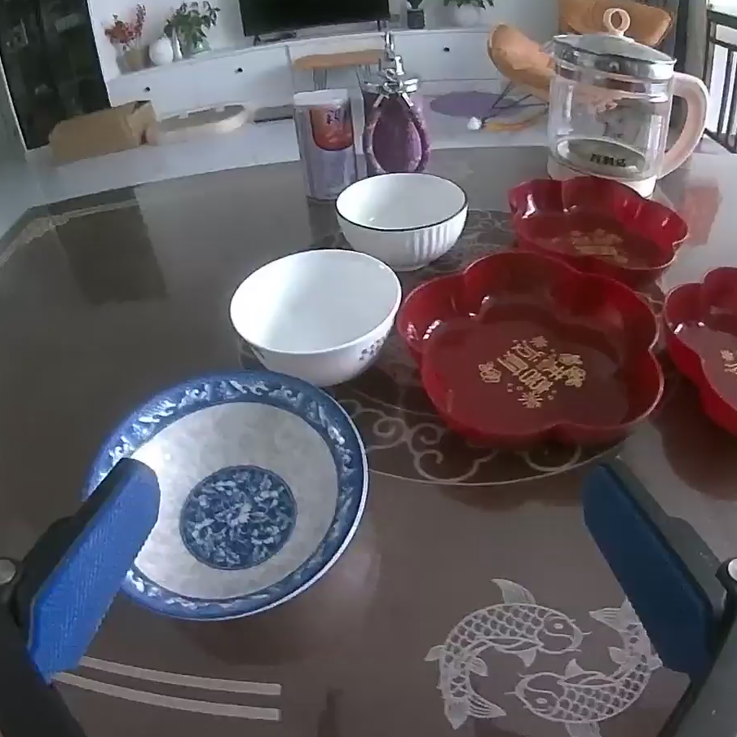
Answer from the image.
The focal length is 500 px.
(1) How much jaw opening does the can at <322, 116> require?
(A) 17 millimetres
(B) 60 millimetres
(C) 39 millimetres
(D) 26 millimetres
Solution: B
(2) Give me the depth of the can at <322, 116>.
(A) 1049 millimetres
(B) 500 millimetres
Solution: B
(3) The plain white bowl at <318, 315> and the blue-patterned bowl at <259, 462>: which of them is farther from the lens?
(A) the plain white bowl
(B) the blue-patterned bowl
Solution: A
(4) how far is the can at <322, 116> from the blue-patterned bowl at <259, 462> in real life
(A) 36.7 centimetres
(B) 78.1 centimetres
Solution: A
